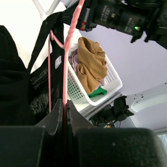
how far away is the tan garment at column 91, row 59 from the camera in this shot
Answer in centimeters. 52.5 cm.
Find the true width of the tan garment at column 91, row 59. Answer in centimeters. 12.1 cm.
